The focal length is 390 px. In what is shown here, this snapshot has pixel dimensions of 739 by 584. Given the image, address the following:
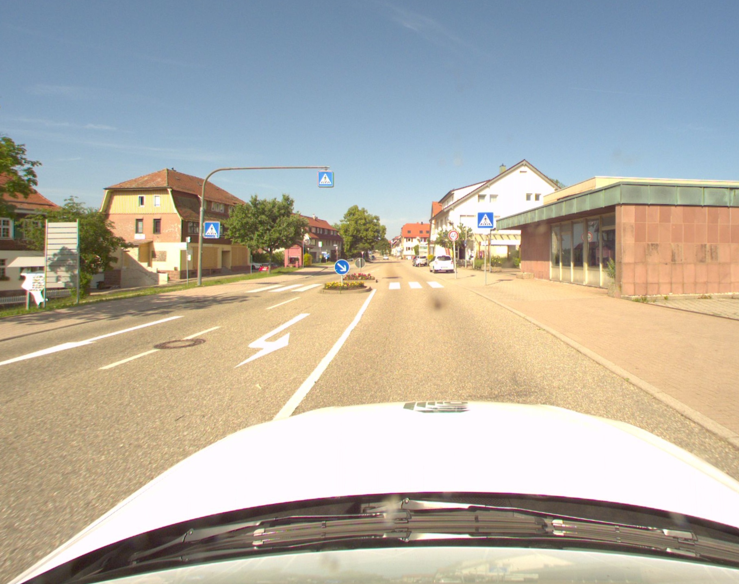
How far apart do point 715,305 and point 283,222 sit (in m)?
27.3

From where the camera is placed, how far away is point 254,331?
28.2 feet

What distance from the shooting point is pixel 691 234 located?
421 inches

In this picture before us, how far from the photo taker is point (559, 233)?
56.9 feet

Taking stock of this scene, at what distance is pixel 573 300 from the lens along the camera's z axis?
1119 centimetres

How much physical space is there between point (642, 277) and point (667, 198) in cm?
250

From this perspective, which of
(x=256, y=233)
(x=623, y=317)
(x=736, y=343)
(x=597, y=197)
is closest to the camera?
(x=736, y=343)

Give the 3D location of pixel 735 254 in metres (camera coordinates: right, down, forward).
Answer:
(11.48, -1.09, 10.68)

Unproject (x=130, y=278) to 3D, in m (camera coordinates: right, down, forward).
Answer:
(-27.43, -1.83, 51.29)

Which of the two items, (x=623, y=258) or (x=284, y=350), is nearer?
(x=284, y=350)

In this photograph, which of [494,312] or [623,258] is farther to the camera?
[623,258]

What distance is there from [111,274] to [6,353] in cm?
5268

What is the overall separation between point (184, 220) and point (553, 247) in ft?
146

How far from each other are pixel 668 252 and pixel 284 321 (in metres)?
11.2

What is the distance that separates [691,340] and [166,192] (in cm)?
5488

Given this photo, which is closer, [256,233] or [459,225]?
[256,233]

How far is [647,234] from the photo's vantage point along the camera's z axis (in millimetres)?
10758

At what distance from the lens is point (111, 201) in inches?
2088

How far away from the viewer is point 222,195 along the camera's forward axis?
60871mm

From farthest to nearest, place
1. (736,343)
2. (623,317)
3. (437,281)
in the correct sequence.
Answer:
(437,281) > (623,317) > (736,343)

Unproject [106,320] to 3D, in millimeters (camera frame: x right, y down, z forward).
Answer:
(-6433, 640, 11159)

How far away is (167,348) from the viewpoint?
7451 mm

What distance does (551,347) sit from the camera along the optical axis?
602cm
